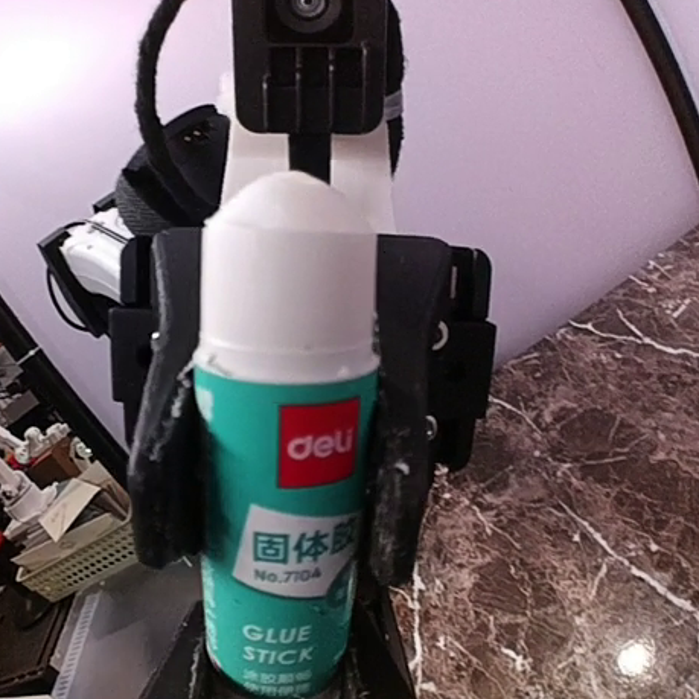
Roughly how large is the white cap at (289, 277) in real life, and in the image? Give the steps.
Real size ≈ 2.0 cm
Edge pixels: (203, 277), (375, 277)
Apparent size = 375 − 203 = 172 px
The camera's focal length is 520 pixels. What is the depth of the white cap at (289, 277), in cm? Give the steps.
Depth = focal length × real size / apparent size = 520 × 2.0 / 172 = 6.0 cm
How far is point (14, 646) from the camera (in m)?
2.260
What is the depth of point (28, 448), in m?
1.145
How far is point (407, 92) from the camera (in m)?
0.579
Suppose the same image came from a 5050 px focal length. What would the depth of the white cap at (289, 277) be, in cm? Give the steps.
Depth = focal length × real size / apparent size = 5050 × 2.0 / 172 = 58.7 cm
